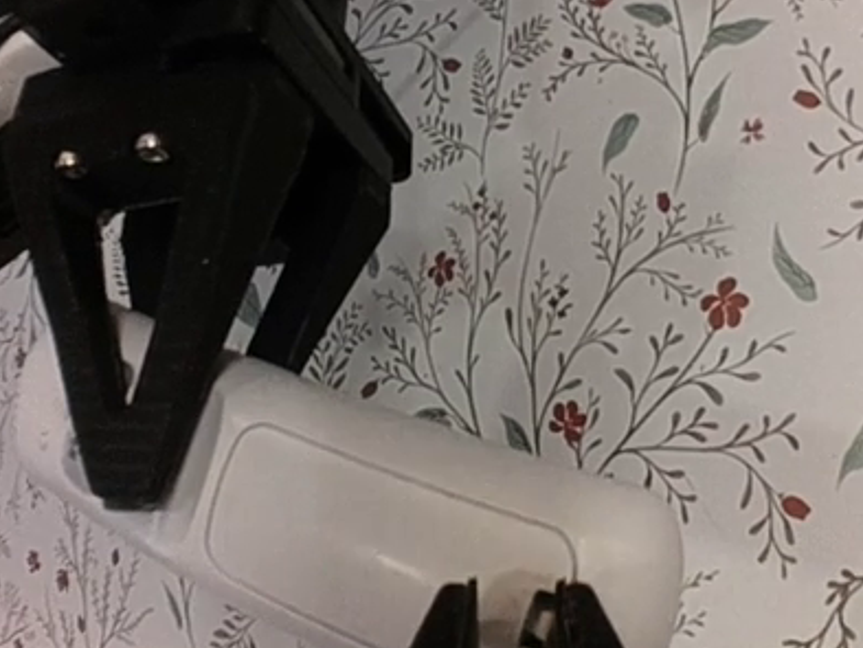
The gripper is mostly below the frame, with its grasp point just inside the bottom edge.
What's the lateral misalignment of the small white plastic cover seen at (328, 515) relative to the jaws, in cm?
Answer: Laterally, the small white plastic cover seen at (328, 515) lies away from the gripper tips by 3.0 centimeters to the left.
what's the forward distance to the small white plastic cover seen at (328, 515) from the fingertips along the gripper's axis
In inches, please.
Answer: The gripper's remaining advance to be level with the small white plastic cover seen at (328, 515) is 0.7 inches.
